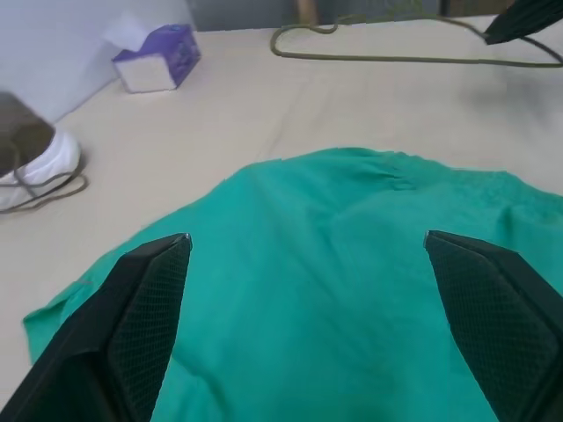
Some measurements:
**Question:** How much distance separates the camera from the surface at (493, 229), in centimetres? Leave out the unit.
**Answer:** 23.1

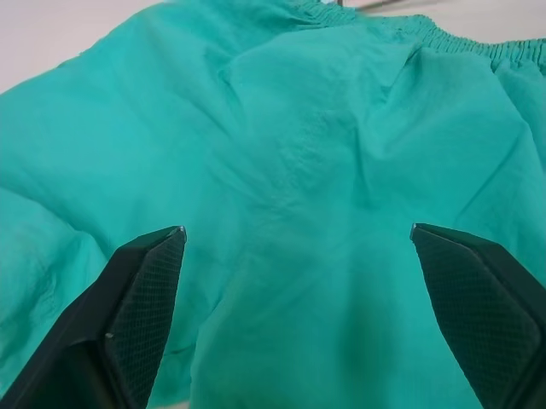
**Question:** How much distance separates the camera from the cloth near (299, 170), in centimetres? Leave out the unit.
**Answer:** 17.3

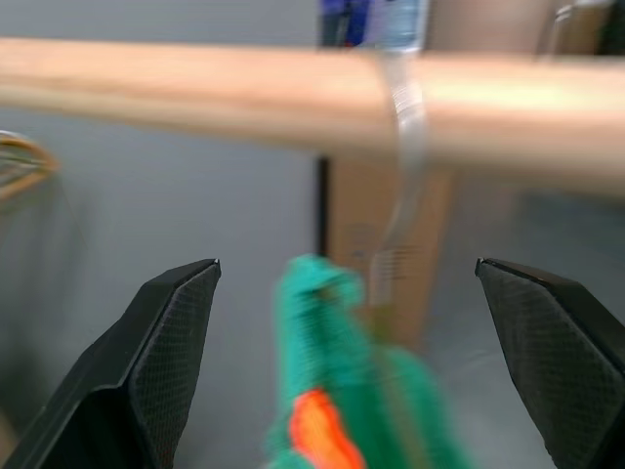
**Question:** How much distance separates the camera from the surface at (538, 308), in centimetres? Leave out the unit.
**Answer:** 8.0

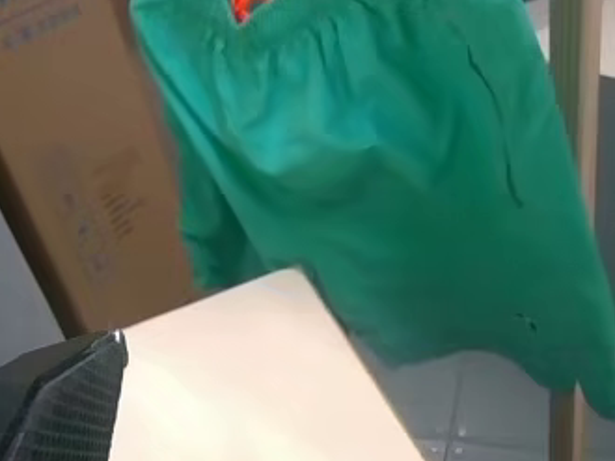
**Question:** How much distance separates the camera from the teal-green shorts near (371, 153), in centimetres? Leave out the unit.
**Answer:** 44.8

